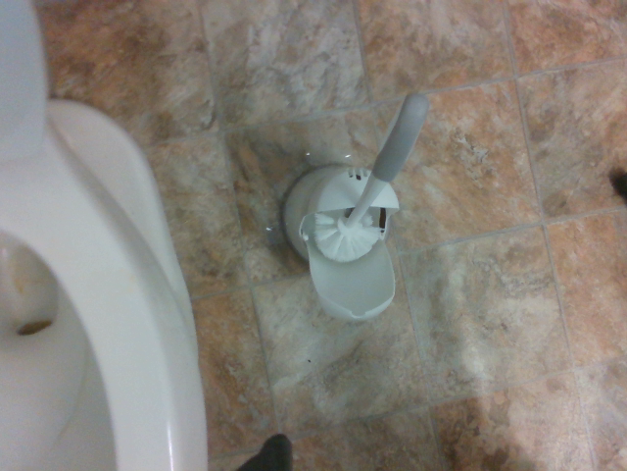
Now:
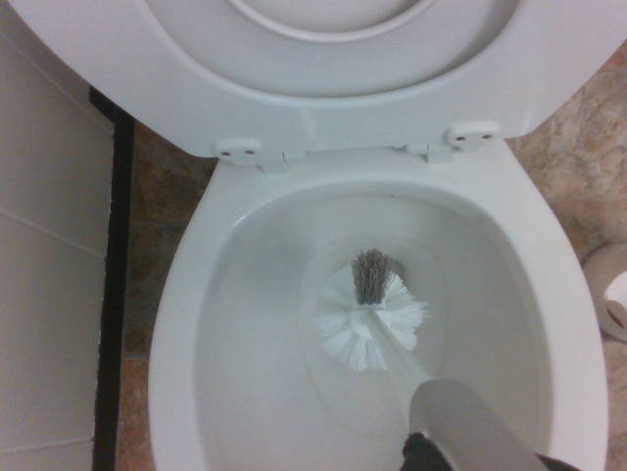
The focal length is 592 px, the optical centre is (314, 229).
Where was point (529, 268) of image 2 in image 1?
[87, 311]
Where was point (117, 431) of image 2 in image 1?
out of view
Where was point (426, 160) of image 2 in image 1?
out of view
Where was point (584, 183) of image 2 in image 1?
[286, 101]
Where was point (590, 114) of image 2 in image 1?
[289, 16]
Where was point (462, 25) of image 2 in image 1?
out of view
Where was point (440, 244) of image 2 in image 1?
hidden
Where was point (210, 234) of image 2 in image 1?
out of view
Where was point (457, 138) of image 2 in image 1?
out of view
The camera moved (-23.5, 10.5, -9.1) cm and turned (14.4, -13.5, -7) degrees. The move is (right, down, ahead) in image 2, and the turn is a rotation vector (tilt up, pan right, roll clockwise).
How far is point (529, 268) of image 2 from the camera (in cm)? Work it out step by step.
Same point in image 1: (87, 311)
Lens distortion: small
With the camera's turn undone = (87, 311) rotated by (-14.4, 13.5, 7) degrees = (210, 441)
Parallax in x = 210 - 529 = -319 px
Pixels from centre = 210 - 314 = -104 px
Depth = (focal length * move right - pixels from centre * move ahead) / parallax = (592 * (-23.5) - (-104) * (-9.1)) / (-319) = (-13912 - 946.4) / (-319) = -14858.4 / (-319) = 46.6 cm
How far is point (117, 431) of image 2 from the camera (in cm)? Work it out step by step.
Same point in image 1: out of view, so can't triangulate
Depth by eye: about 85.0 cm
